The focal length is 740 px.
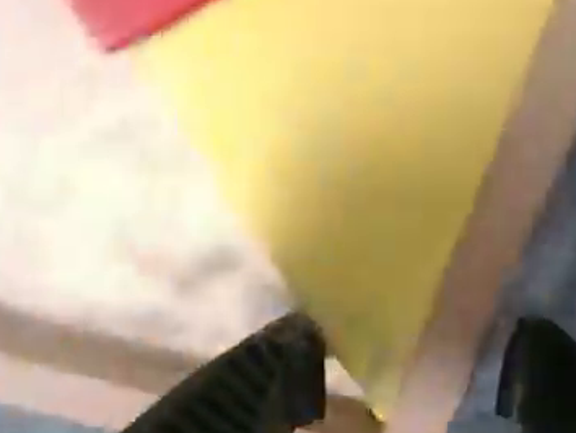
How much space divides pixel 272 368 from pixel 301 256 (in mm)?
19

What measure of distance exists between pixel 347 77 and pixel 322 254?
0.029 m

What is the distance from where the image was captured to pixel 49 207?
0.403ft

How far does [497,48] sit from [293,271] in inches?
1.83

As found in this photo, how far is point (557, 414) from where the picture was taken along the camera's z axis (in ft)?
0.308

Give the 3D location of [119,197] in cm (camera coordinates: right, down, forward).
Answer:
(-2.7, -0.3, 12.1)

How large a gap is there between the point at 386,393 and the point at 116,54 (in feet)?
0.229

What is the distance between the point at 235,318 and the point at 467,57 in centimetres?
5.8

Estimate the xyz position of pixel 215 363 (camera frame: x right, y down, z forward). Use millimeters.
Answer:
(-10, 21, 109)

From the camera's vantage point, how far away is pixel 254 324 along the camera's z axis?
0.415 feet

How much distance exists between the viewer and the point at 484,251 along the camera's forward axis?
112 mm

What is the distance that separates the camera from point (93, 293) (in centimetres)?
12.8

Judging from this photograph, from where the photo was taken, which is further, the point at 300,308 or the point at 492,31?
the point at 300,308

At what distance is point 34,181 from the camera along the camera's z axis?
0.399ft

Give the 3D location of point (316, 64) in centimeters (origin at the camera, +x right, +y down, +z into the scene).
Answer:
(0.4, -2.2, 10.6)

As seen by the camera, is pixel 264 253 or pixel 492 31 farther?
pixel 264 253

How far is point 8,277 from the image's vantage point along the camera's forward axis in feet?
0.424

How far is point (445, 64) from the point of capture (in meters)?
0.103

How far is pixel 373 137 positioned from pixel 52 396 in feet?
0.224

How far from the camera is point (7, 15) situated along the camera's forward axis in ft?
0.366
